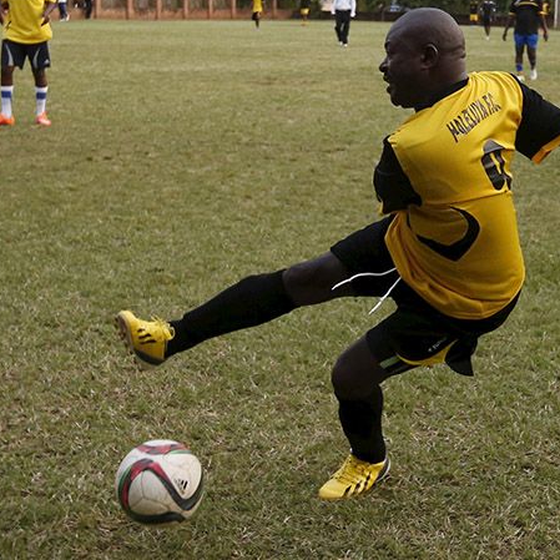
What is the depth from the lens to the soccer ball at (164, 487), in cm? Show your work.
Opposite edges: (114, 483), (204, 482)
Real span across the line of sight ≈ 29.8 cm
Span in pixels = √((204 - 114)² + (483 - 482)²) = 90 px
Focal length ≈ 1070 px
Depth = focal length · real span / span in pixels = 1070 · 29.8 / 90 = 354.3 cm
